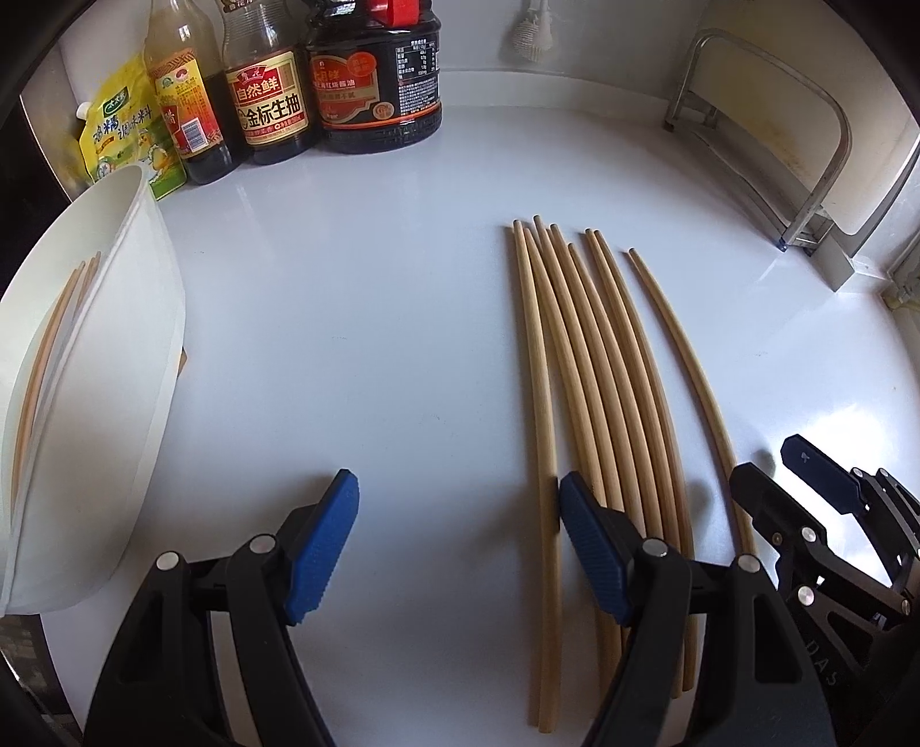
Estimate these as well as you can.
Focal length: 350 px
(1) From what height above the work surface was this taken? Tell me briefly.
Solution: The camera is at 5.0 inches.
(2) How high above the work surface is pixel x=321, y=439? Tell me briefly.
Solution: It's 0.0 inches up.
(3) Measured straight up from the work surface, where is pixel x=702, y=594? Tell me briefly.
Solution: It's 2.1 inches up.
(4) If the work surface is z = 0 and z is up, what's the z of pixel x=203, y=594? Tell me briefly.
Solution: Its height is 2.1 inches.
